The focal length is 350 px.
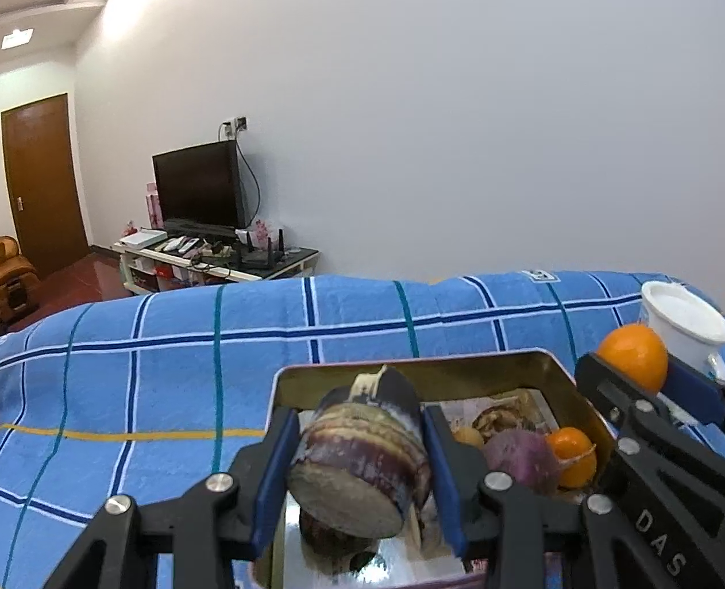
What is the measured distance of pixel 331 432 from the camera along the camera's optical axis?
90mm

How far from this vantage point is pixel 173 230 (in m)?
1.923

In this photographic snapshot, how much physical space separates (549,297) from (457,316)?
4.13 inches

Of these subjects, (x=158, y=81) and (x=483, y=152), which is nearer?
(x=483, y=152)

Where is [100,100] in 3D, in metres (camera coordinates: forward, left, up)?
(2.245, 2.434, 1.920)

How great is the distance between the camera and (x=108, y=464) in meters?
0.186

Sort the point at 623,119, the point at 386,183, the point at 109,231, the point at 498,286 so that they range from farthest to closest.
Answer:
the point at 109,231, the point at 386,183, the point at 623,119, the point at 498,286

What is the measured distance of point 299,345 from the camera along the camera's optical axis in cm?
27.2

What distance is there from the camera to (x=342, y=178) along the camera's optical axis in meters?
1.420

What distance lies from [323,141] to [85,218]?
362.1cm

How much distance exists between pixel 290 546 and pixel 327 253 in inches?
58.62

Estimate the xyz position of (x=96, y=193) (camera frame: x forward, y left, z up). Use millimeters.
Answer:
(2827, 2797, 1146)

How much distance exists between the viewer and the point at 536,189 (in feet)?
3.459

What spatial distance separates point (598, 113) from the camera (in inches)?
32.73

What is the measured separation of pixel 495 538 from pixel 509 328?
0.249 m

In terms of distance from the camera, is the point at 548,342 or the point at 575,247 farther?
the point at 575,247

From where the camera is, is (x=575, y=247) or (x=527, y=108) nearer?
(x=527, y=108)

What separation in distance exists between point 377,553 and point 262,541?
0.123 meters

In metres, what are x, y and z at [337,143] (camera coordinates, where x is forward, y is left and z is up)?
(1.369, 0.102, 0.630)

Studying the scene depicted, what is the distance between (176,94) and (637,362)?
243.1 cm

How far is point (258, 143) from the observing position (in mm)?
1564

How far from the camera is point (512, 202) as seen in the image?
43.94 inches

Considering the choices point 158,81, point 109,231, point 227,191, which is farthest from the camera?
point 109,231
